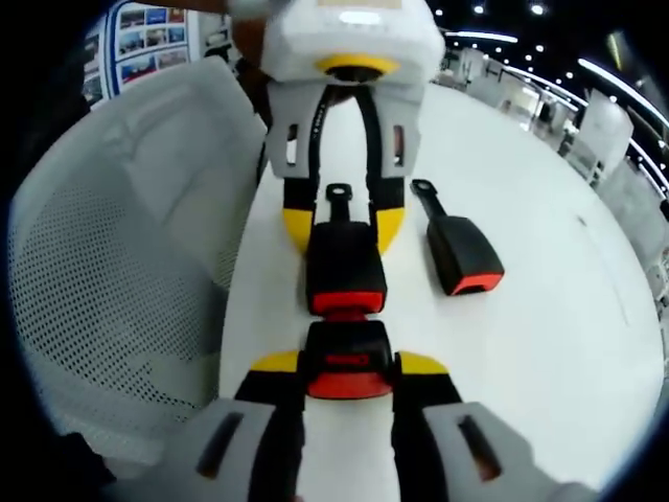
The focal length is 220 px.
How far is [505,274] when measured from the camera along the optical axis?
0.172 meters

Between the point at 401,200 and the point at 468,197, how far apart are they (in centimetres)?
15.8

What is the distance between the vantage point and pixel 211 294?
17.2 cm

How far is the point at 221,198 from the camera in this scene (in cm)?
21.2

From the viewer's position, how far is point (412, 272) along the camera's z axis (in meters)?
0.173

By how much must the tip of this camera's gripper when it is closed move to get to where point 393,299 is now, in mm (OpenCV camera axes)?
(34, -29, 33)

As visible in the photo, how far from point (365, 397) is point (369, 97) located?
17.3 cm

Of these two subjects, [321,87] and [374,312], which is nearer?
[321,87]

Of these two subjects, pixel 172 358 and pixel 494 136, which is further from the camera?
pixel 494 136

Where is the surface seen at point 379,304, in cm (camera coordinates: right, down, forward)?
(2.4, 3.1, 13.5)

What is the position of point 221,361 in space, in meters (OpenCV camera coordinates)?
(-0.084, 0.073, 0.124)

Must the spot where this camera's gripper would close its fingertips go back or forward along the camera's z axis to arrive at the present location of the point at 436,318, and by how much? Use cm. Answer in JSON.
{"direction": "forward", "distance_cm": 2.3}

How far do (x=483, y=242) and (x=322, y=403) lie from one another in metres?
0.172

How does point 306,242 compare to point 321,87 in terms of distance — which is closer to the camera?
point 321,87

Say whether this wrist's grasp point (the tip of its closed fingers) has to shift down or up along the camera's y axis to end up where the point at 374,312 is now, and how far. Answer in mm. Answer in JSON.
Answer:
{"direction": "up", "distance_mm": 25}

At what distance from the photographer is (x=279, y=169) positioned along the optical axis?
131 mm

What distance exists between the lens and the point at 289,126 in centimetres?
11.4

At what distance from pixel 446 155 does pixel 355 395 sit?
36.9 centimetres

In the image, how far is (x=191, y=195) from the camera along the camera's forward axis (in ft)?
0.539

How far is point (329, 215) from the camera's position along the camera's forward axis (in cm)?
20.9

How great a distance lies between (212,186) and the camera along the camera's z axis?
198 mm

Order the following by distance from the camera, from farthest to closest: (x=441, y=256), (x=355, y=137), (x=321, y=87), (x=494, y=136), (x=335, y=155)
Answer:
(x=494, y=136), (x=355, y=137), (x=335, y=155), (x=441, y=256), (x=321, y=87)

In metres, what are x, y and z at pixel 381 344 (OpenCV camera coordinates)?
(0.021, 0.048, 0.112)

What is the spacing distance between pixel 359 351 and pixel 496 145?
0.585 meters

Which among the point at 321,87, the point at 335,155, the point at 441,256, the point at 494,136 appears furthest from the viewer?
the point at 494,136

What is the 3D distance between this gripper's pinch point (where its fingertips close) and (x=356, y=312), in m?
0.029

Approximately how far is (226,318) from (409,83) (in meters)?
0.196
